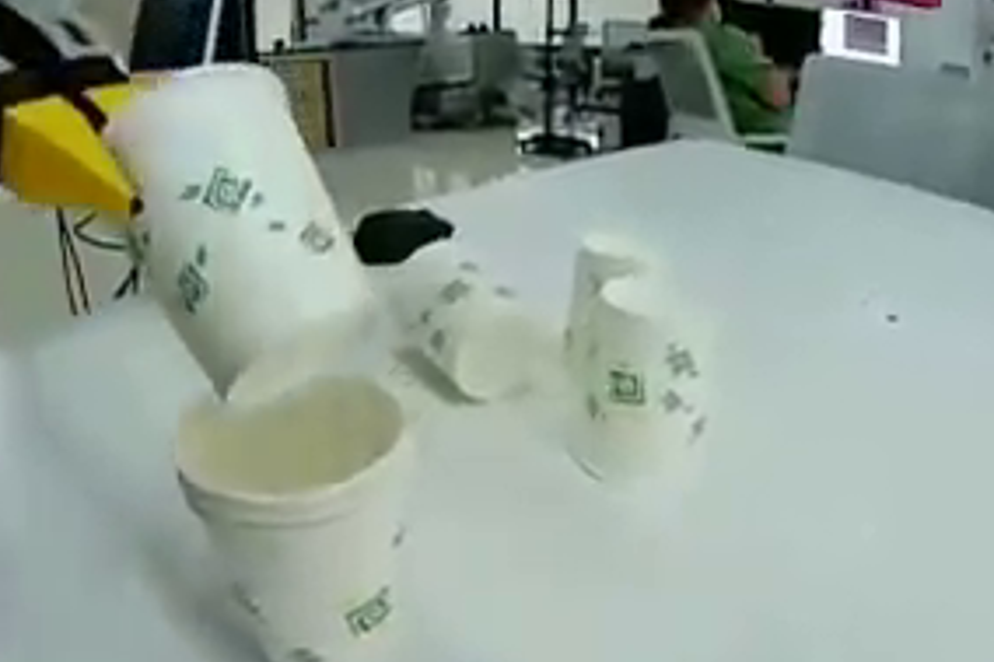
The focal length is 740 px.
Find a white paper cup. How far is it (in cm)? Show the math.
Pixel: (313, 579)
Edge pixels: (218, 547), (403, 508)
Size in the image = sqrt((403 - 218)^2 + (547 - 508)^2) = 189 px
True size ≈ 5.6 cm
Depth = focal length * true size / size in the image = 740 * 5.6 / 189 = 21.9 cm
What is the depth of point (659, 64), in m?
2.214
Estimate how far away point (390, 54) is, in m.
4.662
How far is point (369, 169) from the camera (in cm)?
427.6
